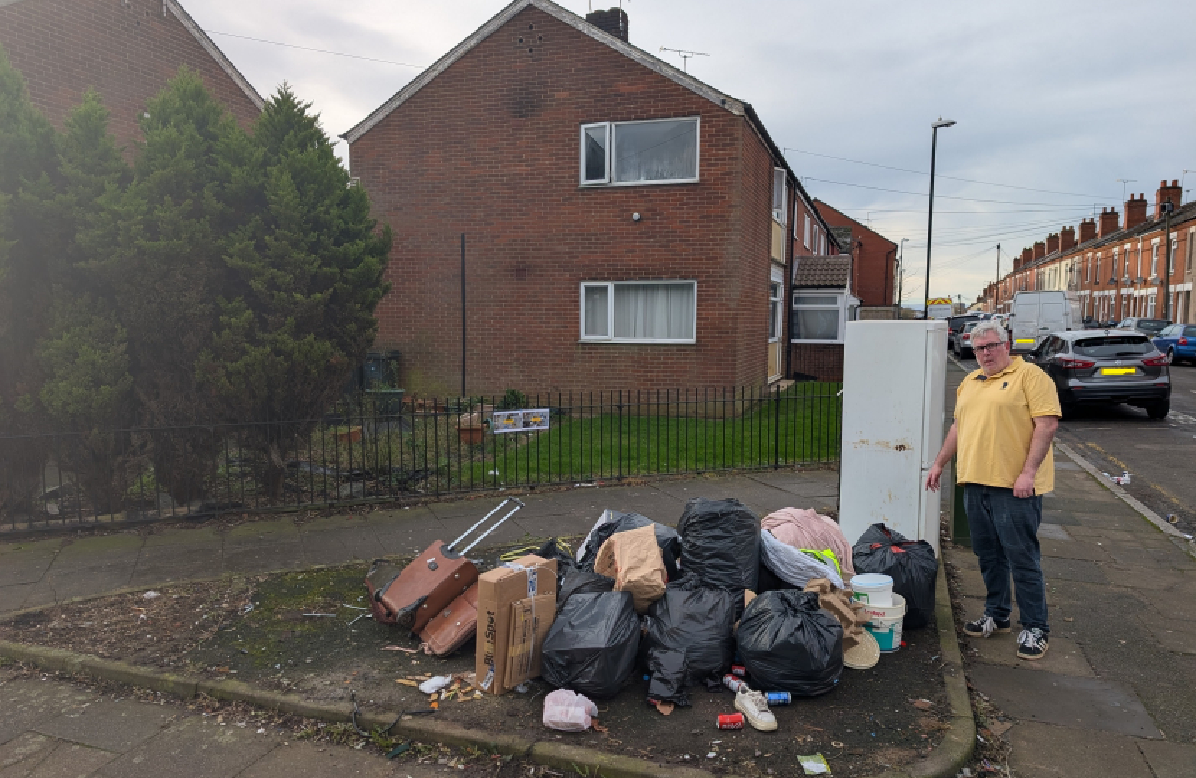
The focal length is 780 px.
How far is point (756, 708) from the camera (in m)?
3.645
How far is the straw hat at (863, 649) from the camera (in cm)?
419.1
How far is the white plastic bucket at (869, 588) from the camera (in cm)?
441.4
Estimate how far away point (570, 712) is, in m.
3.582
